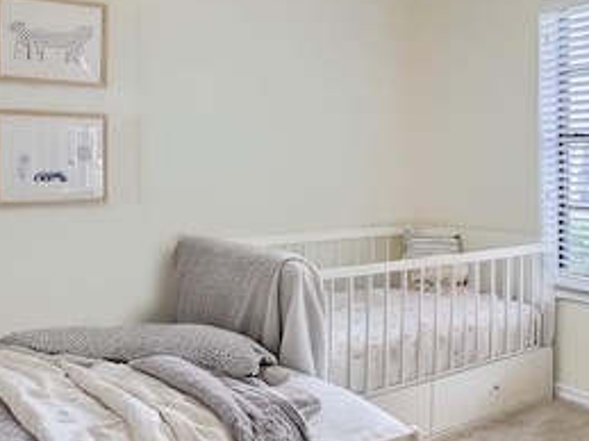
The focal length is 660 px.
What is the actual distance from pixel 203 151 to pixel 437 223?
1495mm

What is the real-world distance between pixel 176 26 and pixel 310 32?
78 centimetres

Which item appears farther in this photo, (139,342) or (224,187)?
(224,187)

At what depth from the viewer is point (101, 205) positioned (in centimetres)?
330

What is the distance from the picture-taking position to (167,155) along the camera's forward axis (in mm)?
3421

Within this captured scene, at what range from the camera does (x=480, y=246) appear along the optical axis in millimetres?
3731

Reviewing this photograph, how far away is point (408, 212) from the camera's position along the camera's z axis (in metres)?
4.21

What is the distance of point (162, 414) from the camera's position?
196cm

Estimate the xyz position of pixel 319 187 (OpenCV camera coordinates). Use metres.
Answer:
(0.16, -0.20, 3.87)

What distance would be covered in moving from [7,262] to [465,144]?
2408 millimetres

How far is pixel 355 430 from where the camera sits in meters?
2.08

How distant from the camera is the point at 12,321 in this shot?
3.16 meters

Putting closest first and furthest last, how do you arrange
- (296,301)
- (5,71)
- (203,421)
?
(203,421) → (296,301) → (5,71)

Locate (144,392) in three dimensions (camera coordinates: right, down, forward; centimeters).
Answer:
(-43, 50, 212)

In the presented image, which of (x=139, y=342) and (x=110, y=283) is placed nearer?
(x=139, y=342)

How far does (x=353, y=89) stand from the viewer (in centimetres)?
394

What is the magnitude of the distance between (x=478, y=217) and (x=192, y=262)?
1.64 m

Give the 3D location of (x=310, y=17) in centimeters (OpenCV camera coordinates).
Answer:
(10, -118, 376)

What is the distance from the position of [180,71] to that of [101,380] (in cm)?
175

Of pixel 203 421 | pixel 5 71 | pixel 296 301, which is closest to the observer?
pixel 203 421

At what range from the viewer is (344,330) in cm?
288

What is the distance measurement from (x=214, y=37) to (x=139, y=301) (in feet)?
4.53
